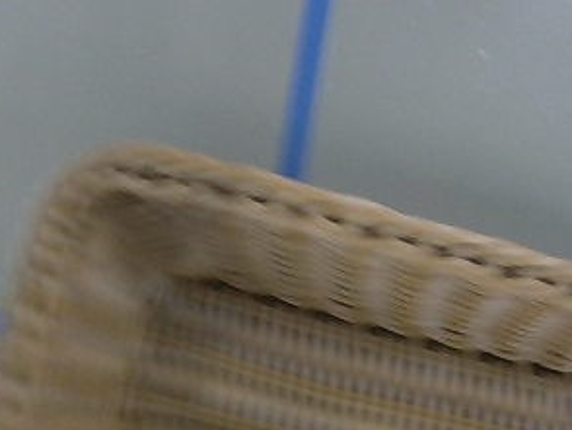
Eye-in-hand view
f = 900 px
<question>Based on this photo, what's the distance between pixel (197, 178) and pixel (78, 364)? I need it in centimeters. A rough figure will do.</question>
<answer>Straight line: 8 centimeters.</answer>
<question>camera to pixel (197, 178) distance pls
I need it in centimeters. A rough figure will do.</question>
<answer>28 centimeters.</answer>
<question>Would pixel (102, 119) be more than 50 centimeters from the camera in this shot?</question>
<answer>no</answer>
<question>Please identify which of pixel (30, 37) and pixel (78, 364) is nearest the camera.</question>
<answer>Pixel (78, 364) is in front.</answer>
